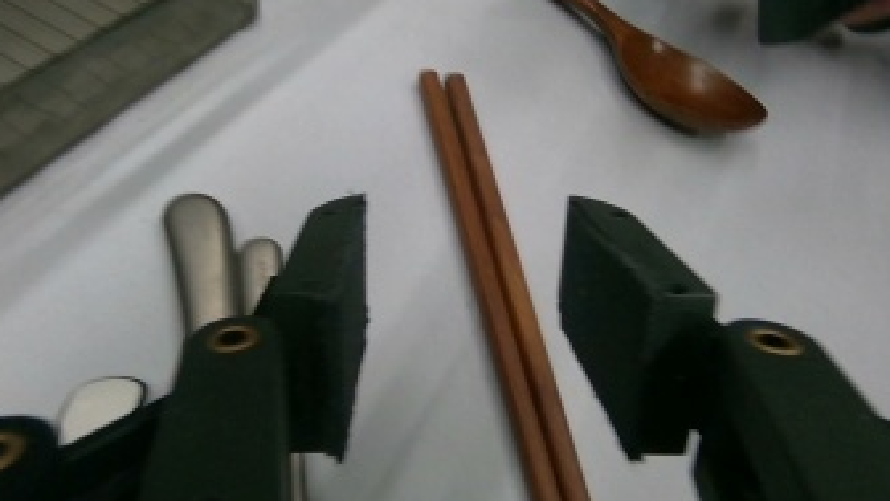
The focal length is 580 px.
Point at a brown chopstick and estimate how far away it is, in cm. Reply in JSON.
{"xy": [557, 489], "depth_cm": 13.5}
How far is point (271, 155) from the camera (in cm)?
19.0
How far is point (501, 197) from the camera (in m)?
0.193
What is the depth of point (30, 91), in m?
0.156
